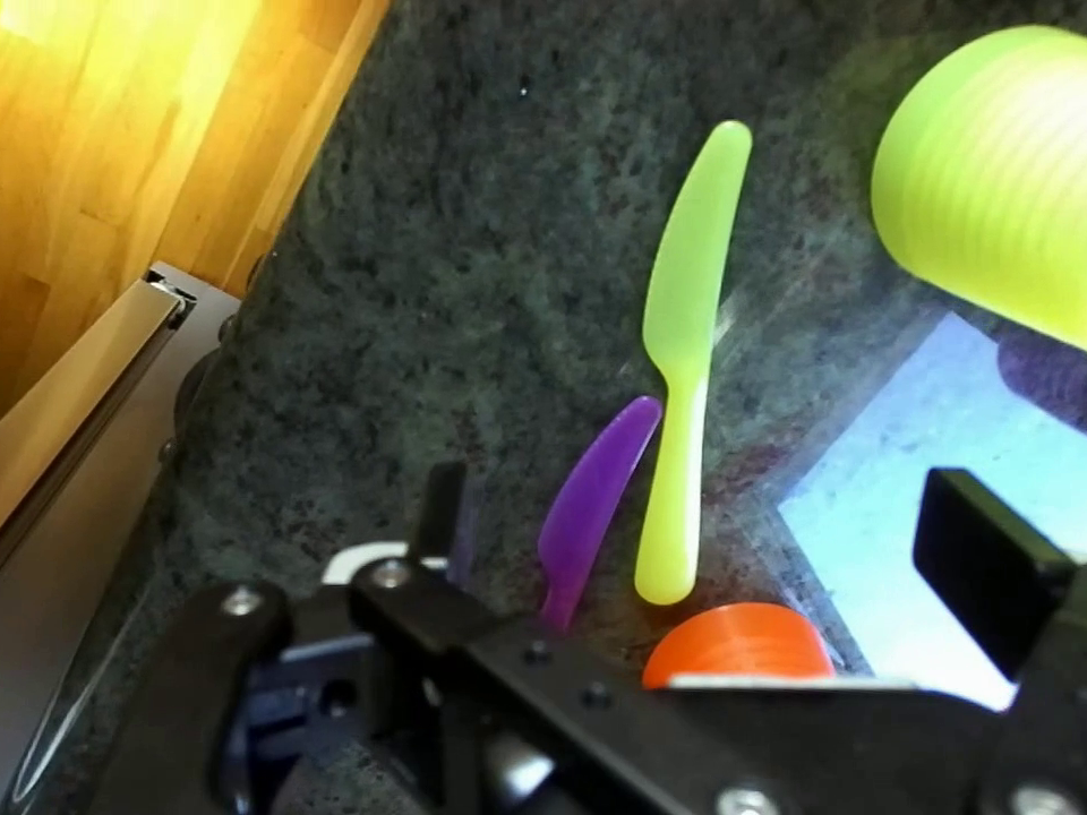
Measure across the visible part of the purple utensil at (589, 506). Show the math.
Physical span ≈ 2.1 cm
Endpoints: (558, 492), (611, 516)
Span in pixels = √((611 − 558)² + (516 − 492)²) = 58 px
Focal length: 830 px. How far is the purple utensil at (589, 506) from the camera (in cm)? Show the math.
Depth = focal length × physical span ÷ span in pixels = 830 × 2.1 ÷ 58 = 30.1 cm
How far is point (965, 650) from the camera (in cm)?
34.9
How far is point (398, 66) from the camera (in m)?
0.222
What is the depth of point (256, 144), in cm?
109.6
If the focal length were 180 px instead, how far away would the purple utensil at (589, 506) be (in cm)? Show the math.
Depth = focal length × physical span ÷ span in pixels = 180 × 2.1 ÷ 58 = 6.5 cm
